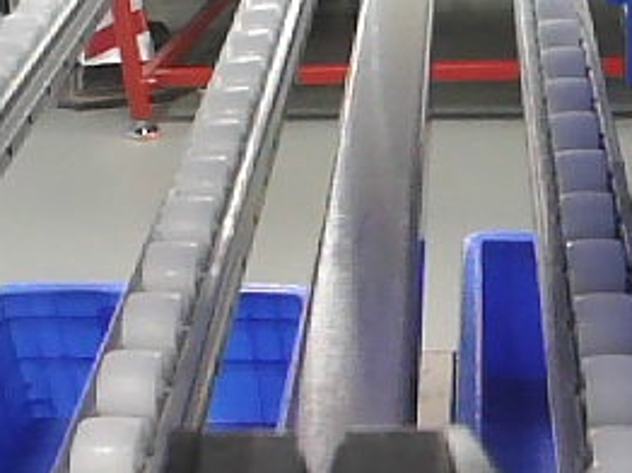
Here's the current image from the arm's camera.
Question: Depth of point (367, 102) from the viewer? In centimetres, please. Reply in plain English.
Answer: Measured from the camera, point (367, 102) is 56.6cm away.

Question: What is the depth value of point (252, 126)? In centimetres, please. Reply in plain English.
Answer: The estimated depth of point (252, 126) from the camera is 63.0cm.

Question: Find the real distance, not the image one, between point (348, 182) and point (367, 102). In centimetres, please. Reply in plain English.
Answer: The estimated distance from point (367, 102) to point (348, 182) is 8.4cm.

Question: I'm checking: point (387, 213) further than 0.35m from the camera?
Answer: Yes.

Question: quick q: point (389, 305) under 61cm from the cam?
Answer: Yes.

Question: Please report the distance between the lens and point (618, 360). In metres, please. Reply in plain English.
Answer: Point (618, 360) sits 0.433m from the camera.

